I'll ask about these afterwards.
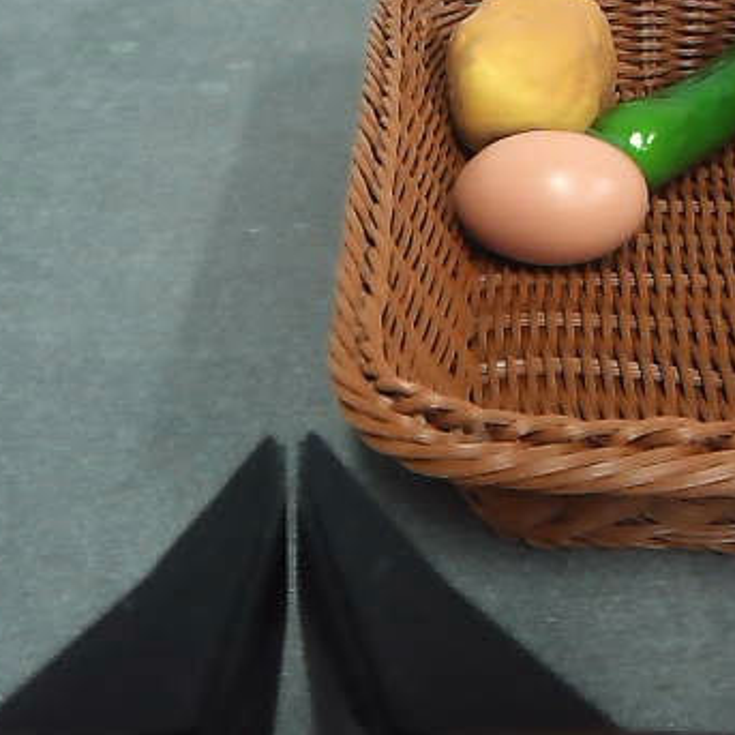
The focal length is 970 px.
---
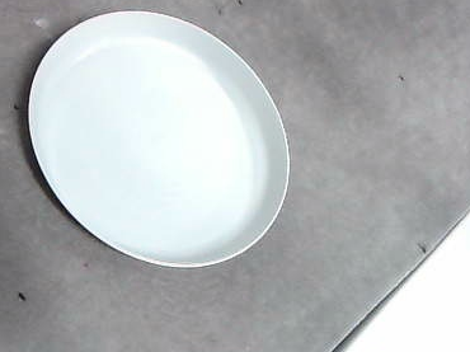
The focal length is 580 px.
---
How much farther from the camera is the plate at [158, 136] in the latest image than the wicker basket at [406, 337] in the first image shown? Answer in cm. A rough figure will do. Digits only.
15
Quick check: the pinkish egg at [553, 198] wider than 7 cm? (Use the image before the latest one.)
No.
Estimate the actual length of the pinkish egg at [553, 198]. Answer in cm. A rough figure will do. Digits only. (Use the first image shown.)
6
